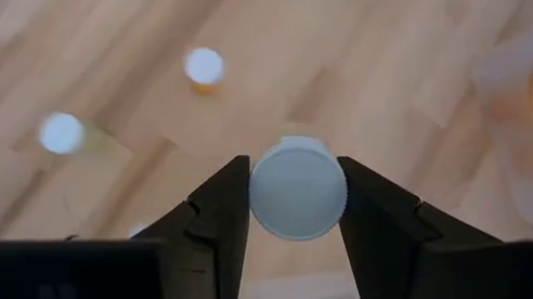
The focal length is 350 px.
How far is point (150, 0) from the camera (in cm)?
29.9
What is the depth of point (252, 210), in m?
0.09
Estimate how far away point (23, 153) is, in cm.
27.2
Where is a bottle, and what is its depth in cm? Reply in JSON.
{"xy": [299, 189], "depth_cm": 8.8}
